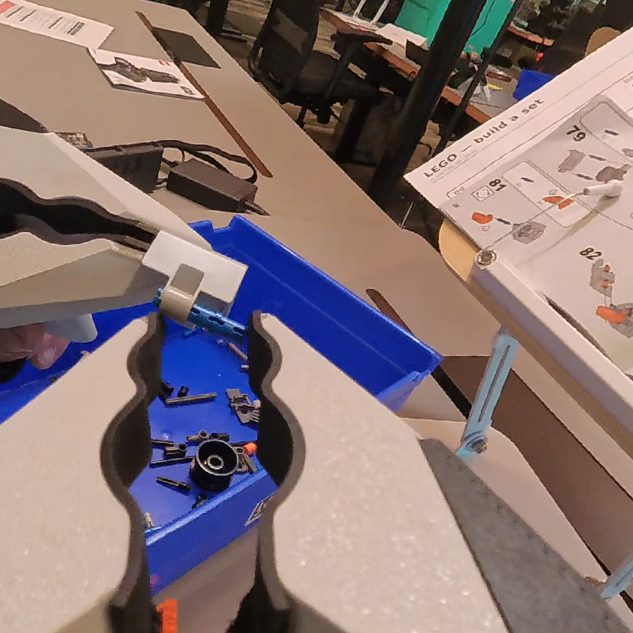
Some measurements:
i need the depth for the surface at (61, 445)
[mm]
85mm, roughly.

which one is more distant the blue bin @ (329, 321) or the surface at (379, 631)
I think the blue bin @ (329, 321).

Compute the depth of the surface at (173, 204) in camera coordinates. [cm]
It's 75.7cm away.

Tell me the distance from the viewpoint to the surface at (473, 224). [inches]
It's about 18.2in away.

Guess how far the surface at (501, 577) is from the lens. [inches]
I'd say 3.0in.

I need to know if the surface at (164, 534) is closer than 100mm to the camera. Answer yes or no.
no

